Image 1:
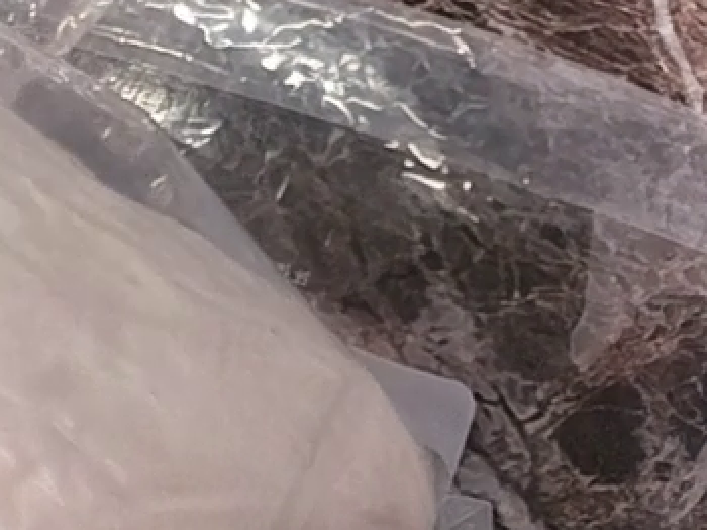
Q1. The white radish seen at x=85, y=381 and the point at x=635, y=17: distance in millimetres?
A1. 108 mm

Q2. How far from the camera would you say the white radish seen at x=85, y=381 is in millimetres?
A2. 94 mm

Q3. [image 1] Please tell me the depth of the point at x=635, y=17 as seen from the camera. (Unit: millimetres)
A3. 110 mm

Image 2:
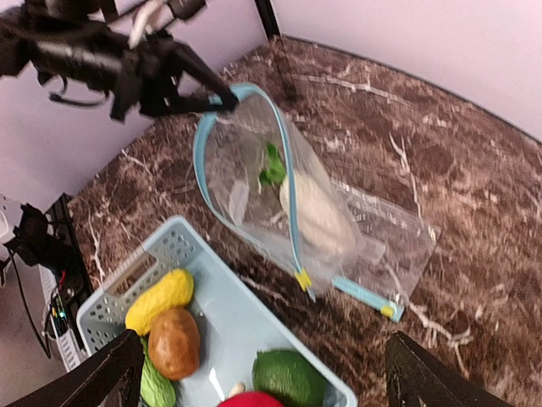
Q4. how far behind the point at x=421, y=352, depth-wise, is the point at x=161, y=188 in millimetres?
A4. 435 mm

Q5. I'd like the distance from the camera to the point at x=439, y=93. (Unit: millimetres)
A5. 443 mm

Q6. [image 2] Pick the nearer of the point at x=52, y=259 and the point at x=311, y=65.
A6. The point at x=52, y=259

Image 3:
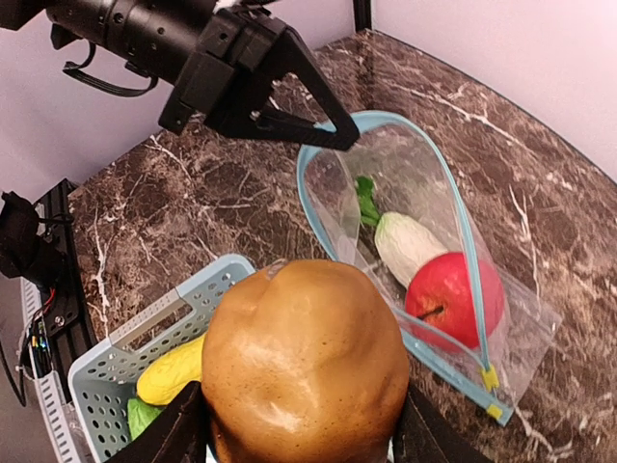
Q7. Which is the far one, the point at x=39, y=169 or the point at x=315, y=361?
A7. The point at x=39, y=169

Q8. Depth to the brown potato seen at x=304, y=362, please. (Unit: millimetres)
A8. 64 mm

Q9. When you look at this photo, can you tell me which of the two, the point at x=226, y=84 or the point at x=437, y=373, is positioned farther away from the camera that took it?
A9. The point at x=437, y=373

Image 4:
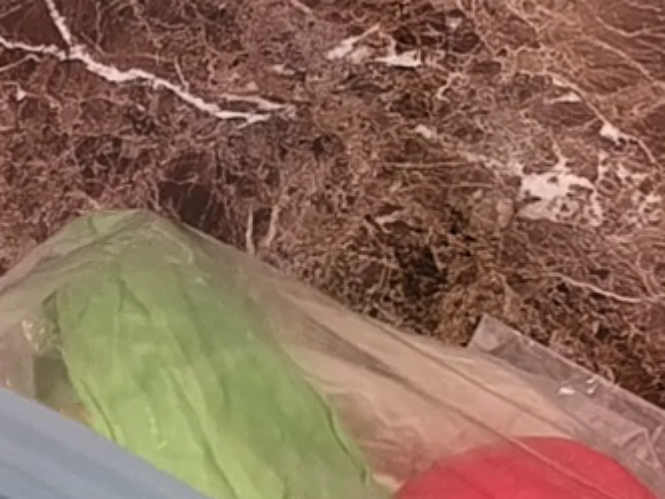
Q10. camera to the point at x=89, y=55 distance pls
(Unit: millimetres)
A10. 355 mm

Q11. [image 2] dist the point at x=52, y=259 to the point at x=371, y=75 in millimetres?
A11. 707 mm

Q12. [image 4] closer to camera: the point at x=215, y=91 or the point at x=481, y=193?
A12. The point at x=481, y=193

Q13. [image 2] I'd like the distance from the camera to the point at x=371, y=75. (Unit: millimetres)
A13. 515 mm

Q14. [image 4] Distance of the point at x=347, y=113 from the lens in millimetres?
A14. 285 mm

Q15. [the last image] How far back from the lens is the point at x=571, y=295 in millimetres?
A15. 225 mm

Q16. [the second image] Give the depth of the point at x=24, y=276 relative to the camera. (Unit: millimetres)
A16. 504 mm

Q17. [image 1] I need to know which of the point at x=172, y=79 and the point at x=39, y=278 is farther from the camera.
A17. The point at x=172, y=79

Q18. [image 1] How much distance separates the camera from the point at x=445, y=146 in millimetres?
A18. 112 mm

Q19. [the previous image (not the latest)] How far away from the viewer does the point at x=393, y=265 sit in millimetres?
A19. 301 mm

